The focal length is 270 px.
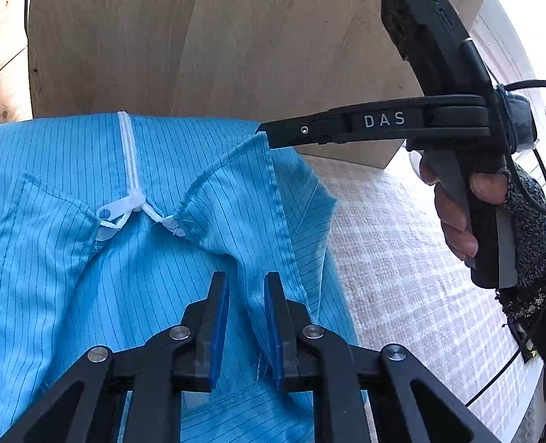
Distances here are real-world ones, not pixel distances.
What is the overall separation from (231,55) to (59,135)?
0.193 meters

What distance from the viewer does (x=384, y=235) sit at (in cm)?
36.9

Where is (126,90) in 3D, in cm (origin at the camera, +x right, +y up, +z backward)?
(-15.5, 14.0, -23.3)

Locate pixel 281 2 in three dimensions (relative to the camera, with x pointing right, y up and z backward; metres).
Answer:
(0.015, 0.224, -0.210)

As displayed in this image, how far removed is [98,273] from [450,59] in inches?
8.90

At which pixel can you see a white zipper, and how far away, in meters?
[129, 162], 0.148 meters

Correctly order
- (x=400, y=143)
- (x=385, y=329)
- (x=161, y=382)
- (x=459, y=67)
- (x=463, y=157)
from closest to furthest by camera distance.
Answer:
(x=161, y=382)
(x=459, y=67)
(x=463, y=157)
(x=385, y=329)
(x=400, y=143)

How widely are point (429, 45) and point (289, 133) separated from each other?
109 mm

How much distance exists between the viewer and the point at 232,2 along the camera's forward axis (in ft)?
0.646

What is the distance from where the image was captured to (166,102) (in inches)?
10.38

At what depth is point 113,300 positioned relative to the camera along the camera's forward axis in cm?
11.4

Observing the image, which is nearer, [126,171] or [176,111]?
[126,171]

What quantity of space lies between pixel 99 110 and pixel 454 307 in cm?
57.6

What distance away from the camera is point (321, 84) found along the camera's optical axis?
12.26 inches

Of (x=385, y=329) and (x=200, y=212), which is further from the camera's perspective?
(x=385, y=329)

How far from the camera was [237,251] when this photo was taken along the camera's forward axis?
0.455 feet

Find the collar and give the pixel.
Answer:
[247, 166]

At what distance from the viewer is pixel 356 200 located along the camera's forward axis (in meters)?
0.385

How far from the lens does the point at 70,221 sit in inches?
4.33
